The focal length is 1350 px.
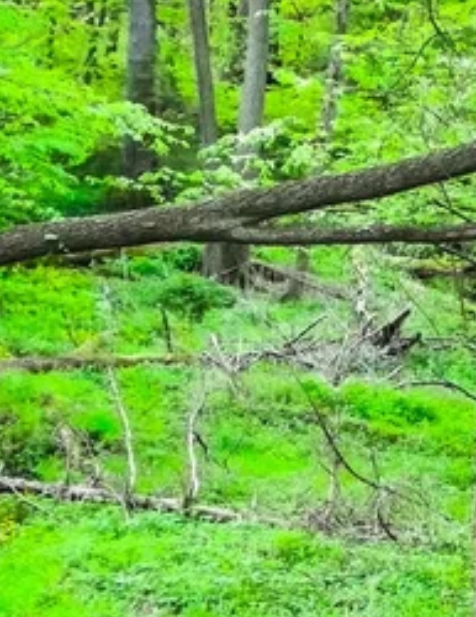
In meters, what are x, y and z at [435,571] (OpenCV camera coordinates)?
(1.41, 1.88, 9.60)

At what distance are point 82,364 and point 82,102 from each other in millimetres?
2713

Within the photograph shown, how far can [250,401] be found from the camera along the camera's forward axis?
557 inches

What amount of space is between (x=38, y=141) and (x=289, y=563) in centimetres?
600

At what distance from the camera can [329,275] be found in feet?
67.1

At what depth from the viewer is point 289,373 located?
14.9 meters

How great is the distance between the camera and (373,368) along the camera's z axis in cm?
1590

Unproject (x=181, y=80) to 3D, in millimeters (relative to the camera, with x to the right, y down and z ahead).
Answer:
(-979, -3884, 23670)

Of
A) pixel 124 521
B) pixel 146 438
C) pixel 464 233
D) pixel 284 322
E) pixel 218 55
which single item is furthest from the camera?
pixel 218 55

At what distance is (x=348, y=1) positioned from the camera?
19.2 metres

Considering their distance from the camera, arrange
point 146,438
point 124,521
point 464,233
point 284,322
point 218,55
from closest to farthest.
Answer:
point 464,233 < point 124,521 < point 146,438 < point 284,322 < point 218,55

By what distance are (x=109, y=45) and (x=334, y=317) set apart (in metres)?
10.2

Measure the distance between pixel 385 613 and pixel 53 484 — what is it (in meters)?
3.70

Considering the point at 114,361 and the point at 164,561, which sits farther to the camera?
the point at 114,361

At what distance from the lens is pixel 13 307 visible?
1415 centimetres

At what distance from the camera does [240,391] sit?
46.0 feet

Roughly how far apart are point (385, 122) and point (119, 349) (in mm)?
5128

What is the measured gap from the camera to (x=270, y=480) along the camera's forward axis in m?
12.1

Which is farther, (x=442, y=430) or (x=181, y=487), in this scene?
(x=442, y=430)

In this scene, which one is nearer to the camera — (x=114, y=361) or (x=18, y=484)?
(x=18, y=484)

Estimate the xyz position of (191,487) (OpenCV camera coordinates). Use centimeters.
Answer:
(-39, 148, 1115)

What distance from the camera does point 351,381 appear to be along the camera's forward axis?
50.4 feet

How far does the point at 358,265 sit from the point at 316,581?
5.63 m
